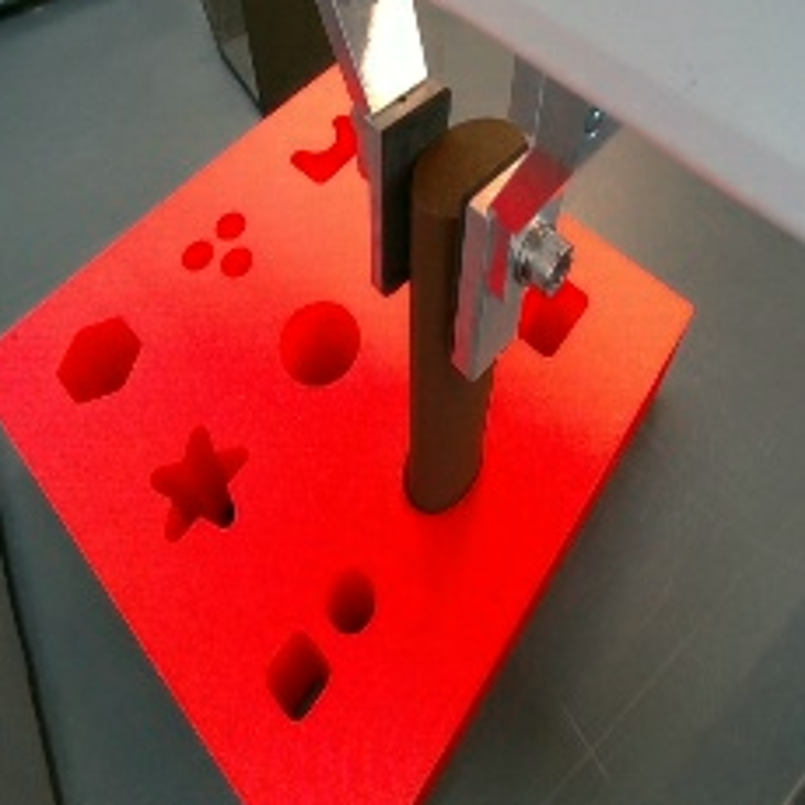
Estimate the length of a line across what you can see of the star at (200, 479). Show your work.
True span ~ 2.9 cm
Endpoints: (160, 490), (235, 471)
Span in the image = sqrt((235 - 160)**2 + (490 - 471)**2) = 77 px
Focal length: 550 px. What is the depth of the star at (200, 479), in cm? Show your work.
Depth = focal length * true span / span in the image = 550 * 2.9 / 77 = 20.7 cm
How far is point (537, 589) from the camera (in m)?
0.19
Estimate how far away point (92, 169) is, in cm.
36.9
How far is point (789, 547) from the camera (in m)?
0.25
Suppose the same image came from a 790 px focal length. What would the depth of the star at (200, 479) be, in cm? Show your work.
Depth = focal length * true span / span in the image = 790 * 2.9 / 77 = 29.8 cm
